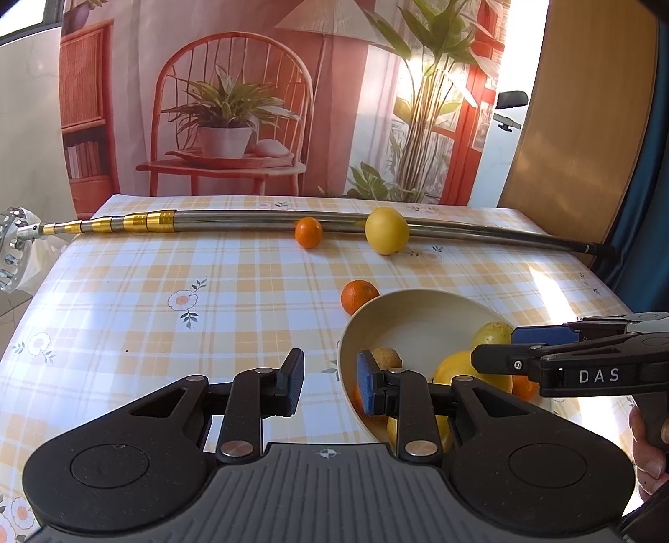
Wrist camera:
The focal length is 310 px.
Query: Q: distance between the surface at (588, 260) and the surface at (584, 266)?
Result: about 16.3 cm
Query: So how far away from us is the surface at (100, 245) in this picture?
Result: about 33.9 cm
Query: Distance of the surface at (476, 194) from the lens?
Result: about 88.4 cm
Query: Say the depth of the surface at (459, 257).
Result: about 42.9 cm
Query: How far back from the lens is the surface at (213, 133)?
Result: about 68.7 cm
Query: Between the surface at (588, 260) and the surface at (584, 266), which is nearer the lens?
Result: the surface at (584, 266)
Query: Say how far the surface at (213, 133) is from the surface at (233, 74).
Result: about 16.0 cm
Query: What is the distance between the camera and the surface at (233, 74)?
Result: about 59.9 cm
